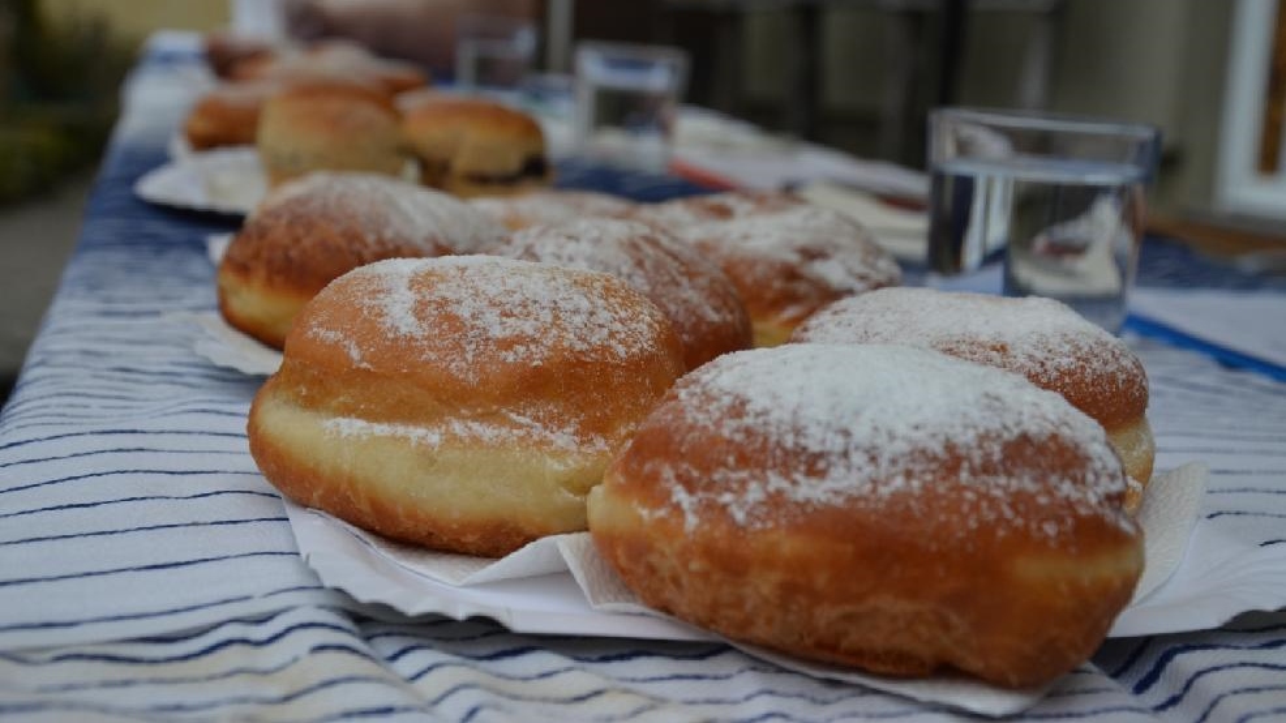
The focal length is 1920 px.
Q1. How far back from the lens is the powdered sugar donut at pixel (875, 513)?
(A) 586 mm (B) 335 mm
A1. (B)

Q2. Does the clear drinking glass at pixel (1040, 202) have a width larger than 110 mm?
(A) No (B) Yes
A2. (A)

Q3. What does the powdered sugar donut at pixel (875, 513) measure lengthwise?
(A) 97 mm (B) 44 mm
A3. (A)

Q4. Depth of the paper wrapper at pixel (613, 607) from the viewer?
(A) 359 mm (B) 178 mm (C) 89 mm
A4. (A)

